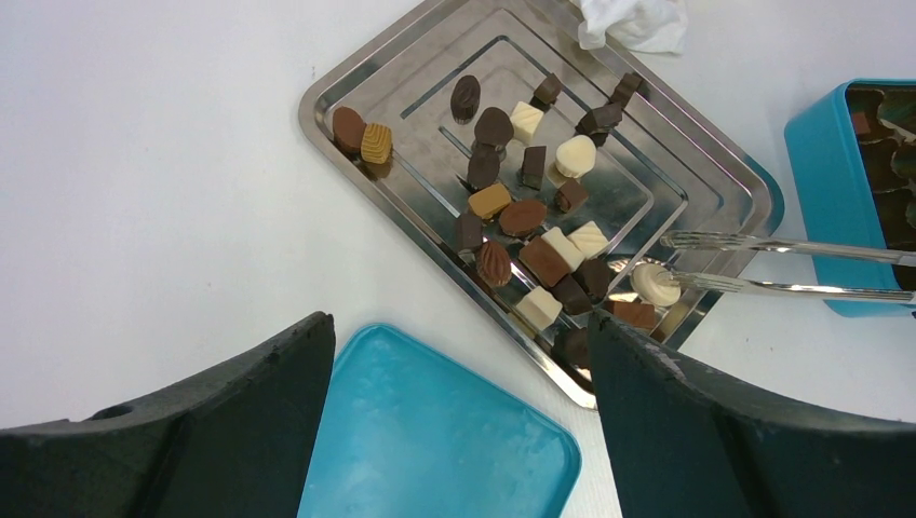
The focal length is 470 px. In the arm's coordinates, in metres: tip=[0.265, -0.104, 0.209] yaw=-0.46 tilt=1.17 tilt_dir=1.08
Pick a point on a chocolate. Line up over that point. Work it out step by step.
Chocolate: at (466, 94)
Spot straight below the gripper: (443, 361)
Gap right in the image ≈ 0.016 m
Gap up in the image ≈ 0.213 m
Image right, in the arm's axes = (cos(yaw), sin(yaw)) = (cos(-0.46), sin(-0.46)) = (0.896, -0.444)
Image up, in the arm's axes = (-sin(yaw), cos(yaw)) = (0.444, 0.896)
Move = gap right × image right + gap up × image up = 0.016 × (0.896, -0.444) + 0.213 × (0.444, 0.896) = (0.109, 0.184) m
Target = tip + move = (0.265, -0.104) + (0.109, 0.184) = (0.374, 0.080) m
Length of the move = √(0.109² + 0.184²) = 0.214 m
Lined up already (within 0.02 m)? 0.214 ≥ 0.02, so no
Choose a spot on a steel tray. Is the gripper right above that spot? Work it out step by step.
Steel tray: at (675, 178)
Spot straight below the gripper: (443, 361)
Gap right in the image ≈ 0.195 m
Gap up in the image ≈ 0.152 m
Image right, in the arm's axes = (cos(yaw), sin(yaw)) = (cos(-0.46), sin(-0.46)) = (0.896, -0.444)
Image up, in the arm's axes = (-sin(yaw), cos(yaw)) = (0.444, 0.896)
Move = gap right × image right + gap up × image up = 0.195 × (0.896, -0.444) + 0.152 × (0.444, 0.896) = (0.242, 0.050) m
Target = tip + move = (0.265, -0.104) + (0.242, 0.050) = (0.507, -0.054) m
Length of the move = √(0.242² + 0.050²) = 0.247 m
Lined up (within 0.02 m)? 0.247 ≥ 0.02, so no
